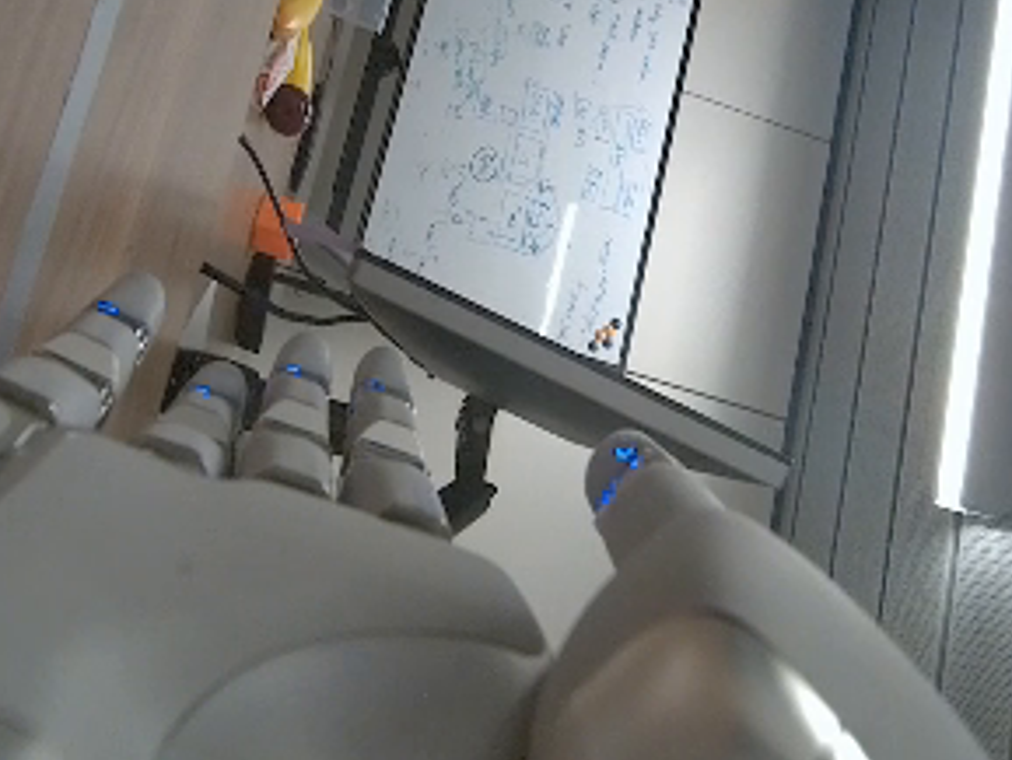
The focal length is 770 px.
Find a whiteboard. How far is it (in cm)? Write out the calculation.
Pixel: (513, 201)
Edge pixels: (406, 83), (664, 150)
Span in the image = √((664 - 406)² + (150 - 83)²) = 267 px
Actual span ≈ 72.4 cm
Depth = focal length × actual span / span in the image = 770 × 72.4 / 267 = 208.8 cm
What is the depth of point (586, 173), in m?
2.097
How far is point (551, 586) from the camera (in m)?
2.216
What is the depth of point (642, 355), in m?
2.282
